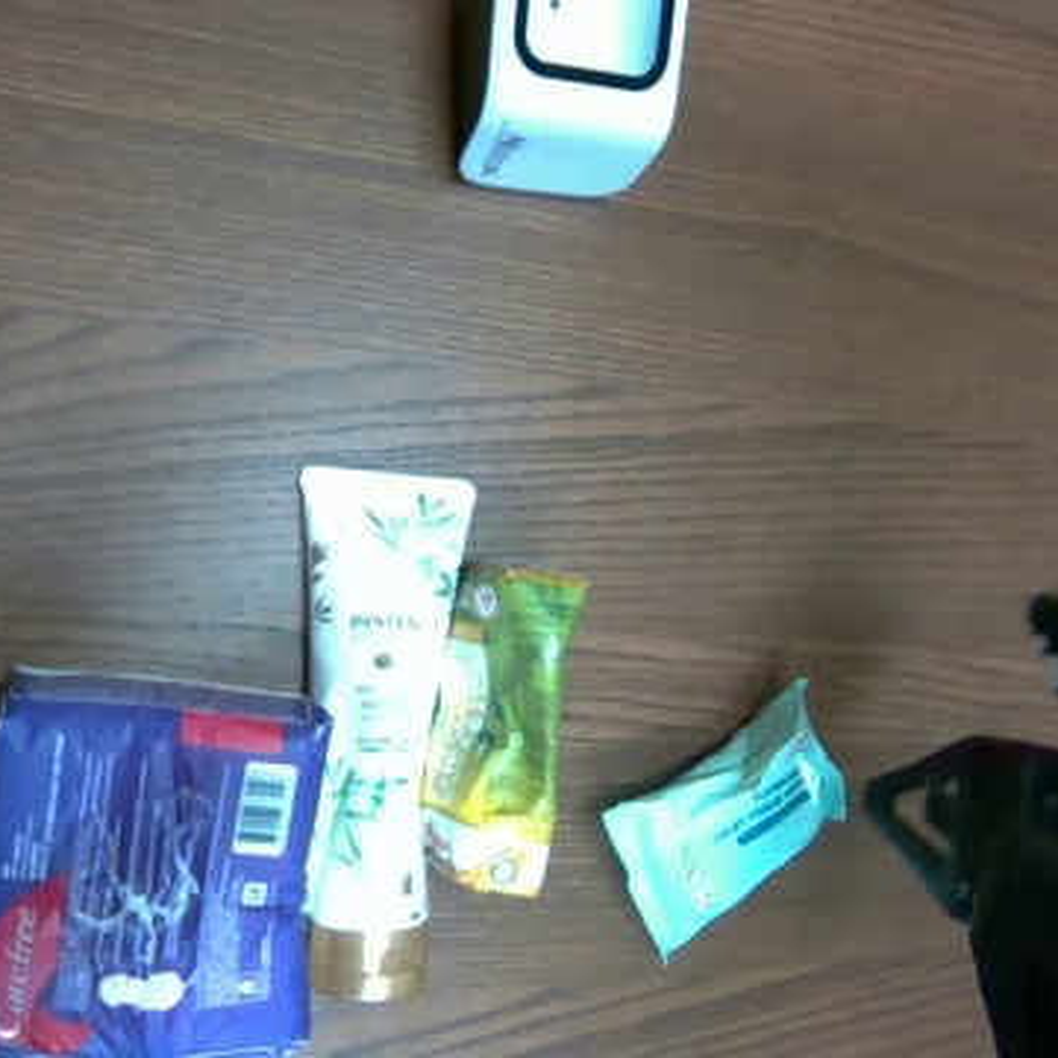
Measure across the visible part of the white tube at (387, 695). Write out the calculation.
Actual span ≈ 21.4 cm
Edge pixels: (387, 474), (387, 997)
Span in pixels = 997 - 474 = 523 px
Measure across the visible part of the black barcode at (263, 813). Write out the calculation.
Actual span ≈ 3.2 cm
Edge pixels: (258, 854), (271, 766)
Span in pixels = √((271 - 258)² + (854 - 766)²) = 89 px
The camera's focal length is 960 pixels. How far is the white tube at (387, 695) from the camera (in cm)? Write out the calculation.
Distance = focal length × actual span / span in pixels = 960 × 21.4 / 523 = 39.3 cm
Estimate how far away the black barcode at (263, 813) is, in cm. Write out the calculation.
Distance = focal length × actual span / span in pixels = 960 × 3.2 / 89 = 34.5 cm
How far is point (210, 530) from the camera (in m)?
0.407
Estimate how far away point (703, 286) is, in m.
0.494
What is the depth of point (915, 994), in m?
0.499
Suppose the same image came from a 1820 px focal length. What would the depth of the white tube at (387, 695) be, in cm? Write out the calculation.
Distance = focal length × actual span / span in pixels = 1820 × 21.4 / 523 = 74.5 cm
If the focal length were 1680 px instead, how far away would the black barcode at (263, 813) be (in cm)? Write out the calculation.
Distance = focal length × actual span / span in pixels = 1680 × 3.2 / 89 = 60.4 cm
